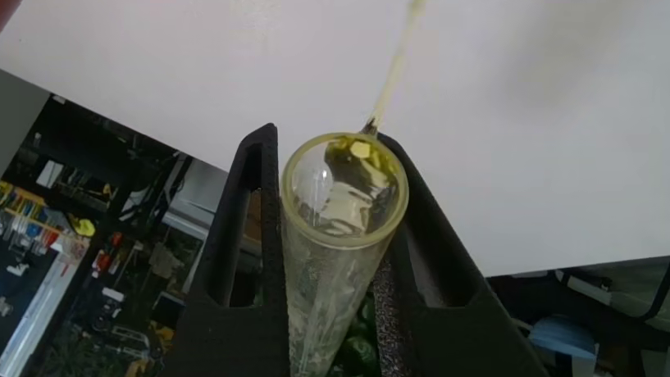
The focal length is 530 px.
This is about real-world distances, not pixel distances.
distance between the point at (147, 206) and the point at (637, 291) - 197.2 centimeters
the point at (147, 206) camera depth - 209.8 centimeters
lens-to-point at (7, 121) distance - 77.4 centimeters
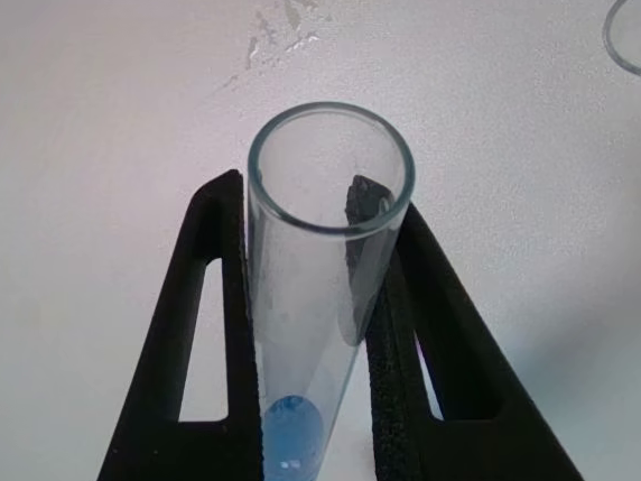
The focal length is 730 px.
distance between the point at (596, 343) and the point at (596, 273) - 2.1 centimeters
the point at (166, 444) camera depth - 7.9 centimeters
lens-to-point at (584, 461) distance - 22.6 centimeters
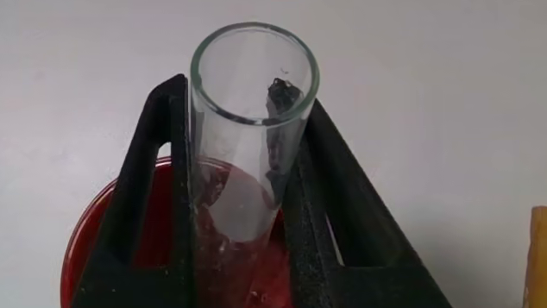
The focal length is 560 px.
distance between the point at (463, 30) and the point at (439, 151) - 5.8 centimeters
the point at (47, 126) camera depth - 28.6 centimeters
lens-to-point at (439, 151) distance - 26.0 centimeters
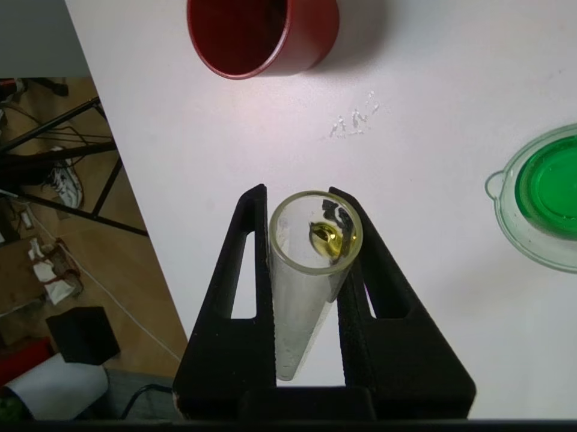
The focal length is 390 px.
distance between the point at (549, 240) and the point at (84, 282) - 235.7 centimeters
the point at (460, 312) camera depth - 32.3 centimeters
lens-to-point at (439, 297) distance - 32.8 centimeters
